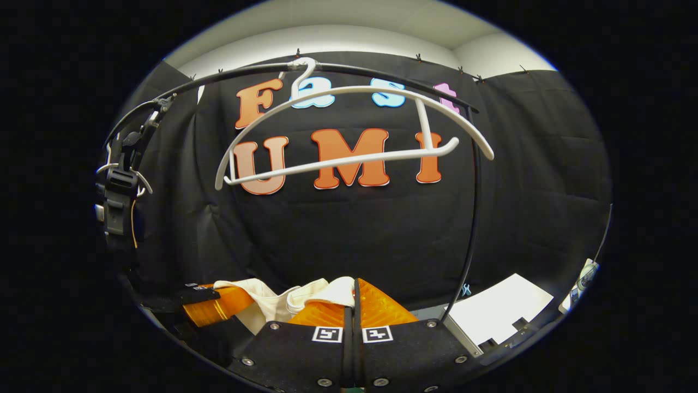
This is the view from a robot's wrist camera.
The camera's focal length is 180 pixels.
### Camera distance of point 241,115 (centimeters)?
That's 73.6 cm.

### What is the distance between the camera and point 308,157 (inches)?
Roughly 32.6 in.

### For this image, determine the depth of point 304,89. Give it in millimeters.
741 mm.

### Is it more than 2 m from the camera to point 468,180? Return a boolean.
false

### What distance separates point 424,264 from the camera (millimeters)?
I'd say 972 mm.

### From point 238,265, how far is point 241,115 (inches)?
39.5 in

